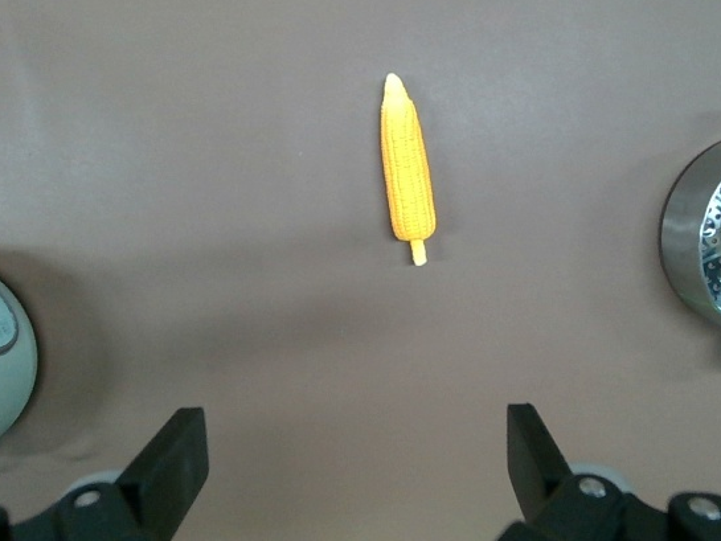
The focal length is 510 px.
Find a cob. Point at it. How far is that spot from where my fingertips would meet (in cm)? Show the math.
Where the fingertips would meet: pixel (358, 411), depth ≈ 16.4 cm
Cob: pixel (405, 167), depth ≈ 54.6 cm
Ahead = object depth − fingertip depth = 54.6 − 16.4 = 38.2 cm
Right of the fingertips ≈ 2.5 cm
Down from the fingertips ≈ -12.2 cm
Distance = √(ahead² + right² + down²) = √(38.2² + 2.5² + (-12.2)²) = 40.2 cm
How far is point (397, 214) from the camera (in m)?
0.558
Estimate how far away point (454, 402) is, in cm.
61.9
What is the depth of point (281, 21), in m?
0.562
